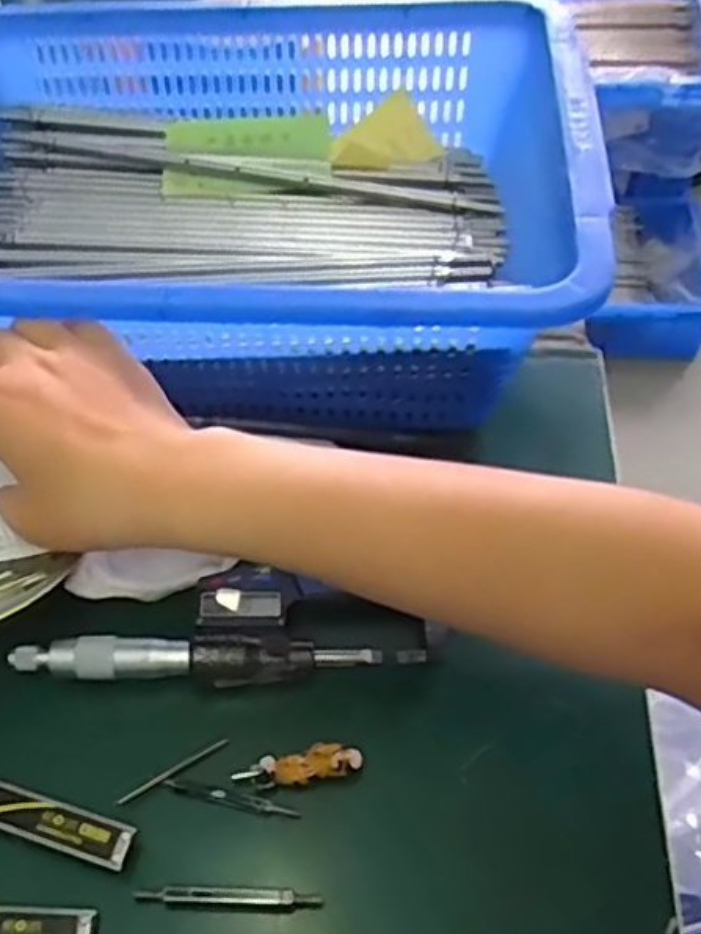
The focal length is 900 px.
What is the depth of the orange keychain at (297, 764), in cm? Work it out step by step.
Edges: (232, 782), (361, 753)
Real size ~ 5.2 cm
Apparent size = sqrt((361 - 232)**2 + (782 - 753)**2) = 132 px
Depth = focal length * real size / apparent size = 900 * 5.2 / 132 = 35.5 cm
